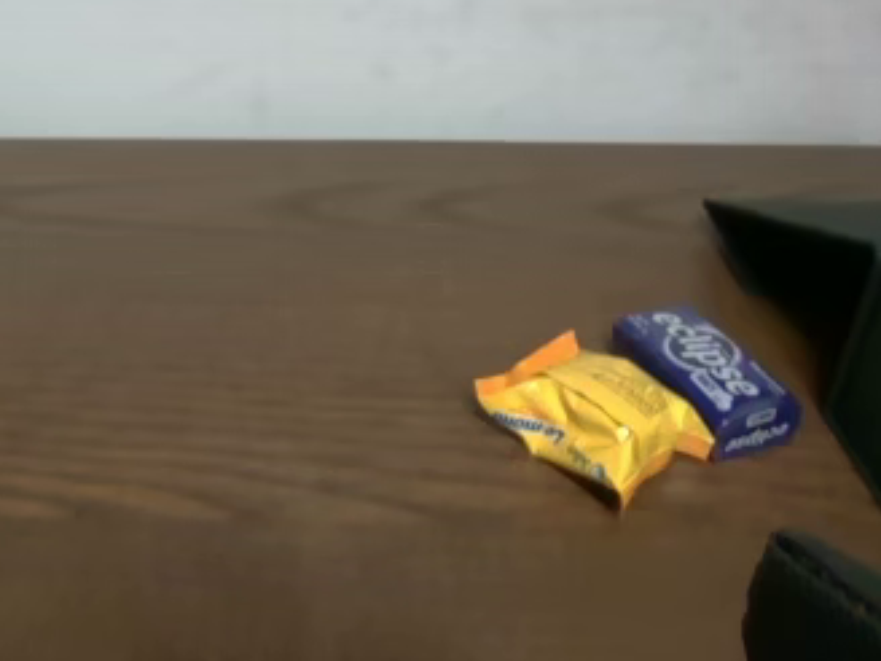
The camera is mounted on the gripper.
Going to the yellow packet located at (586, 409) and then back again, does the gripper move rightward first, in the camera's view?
yes

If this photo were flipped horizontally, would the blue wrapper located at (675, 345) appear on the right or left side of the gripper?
left

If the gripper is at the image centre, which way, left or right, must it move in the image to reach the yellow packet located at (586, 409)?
right

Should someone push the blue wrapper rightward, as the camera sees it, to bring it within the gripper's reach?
no

